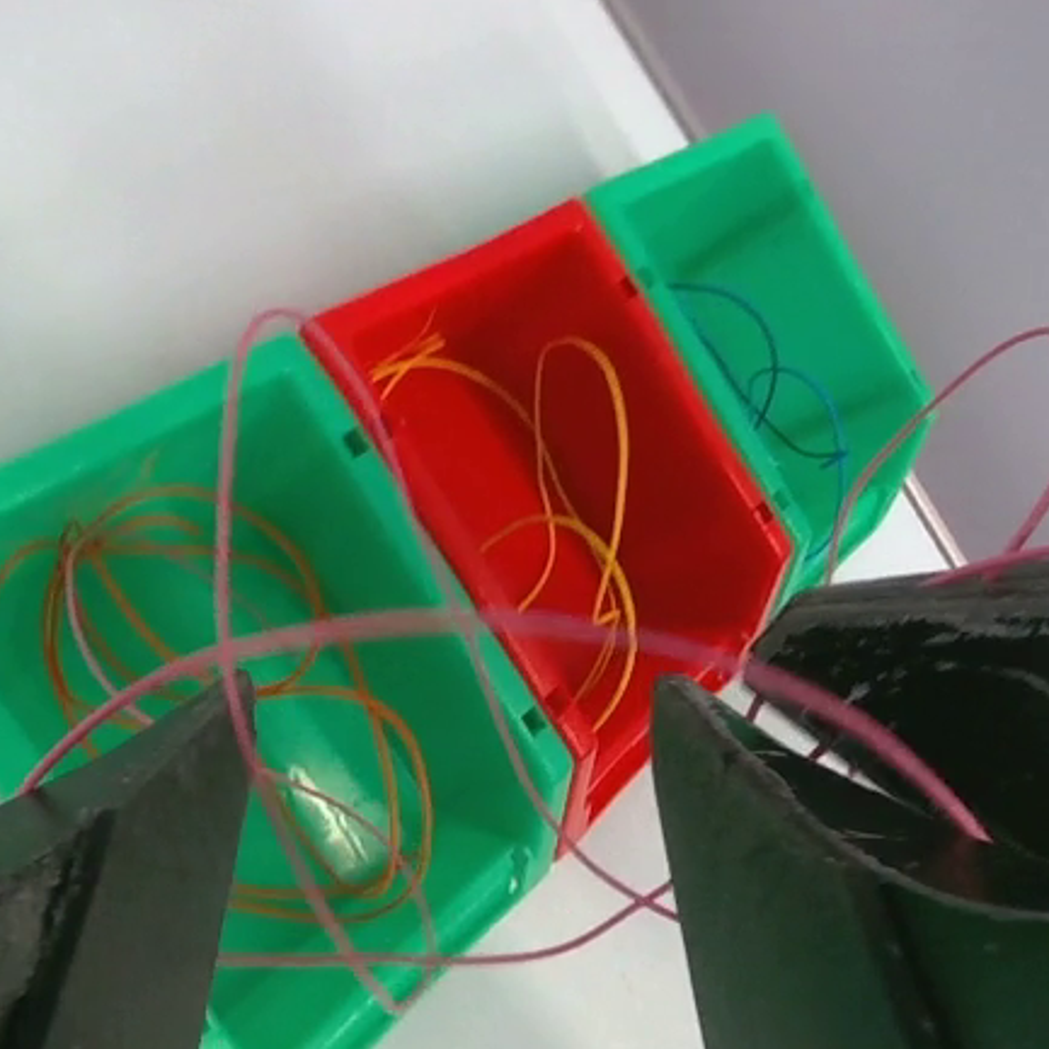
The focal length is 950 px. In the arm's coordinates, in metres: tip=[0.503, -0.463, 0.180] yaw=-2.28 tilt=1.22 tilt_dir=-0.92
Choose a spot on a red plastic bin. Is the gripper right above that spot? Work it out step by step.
Red plastic bin: pixel (706, 548)
Spot straight below the gripper: (187, 774)
Error right in the image ≈ 0.166 m
Error up in the image ≈ 0.081 m
Image right, in the arm's axes = (cos(yaw), sin(yaw)) = (cos(-2.28), sin(-2.28)) = (-0.651, -0.759)
Image up, in the arm's axes = (-sin(yaw), cos(yaw)) = (0.759, -0.651)
Move = error right × image right + error up × image up = 0.166 × (-0.651, -0.759) + 0.081 × (0.759, -0.651) = (-0.047, -0.179) m
New position = tip + move = (0.503, -0.463) + (-0.047, -0.179) = (0.456, -0.642) m
Distance to move = √((-0.047)² + (-0.179)²) = 0.185 m
Lined up (within 0.02 m)? 0.185 ≥ 0.02, so no
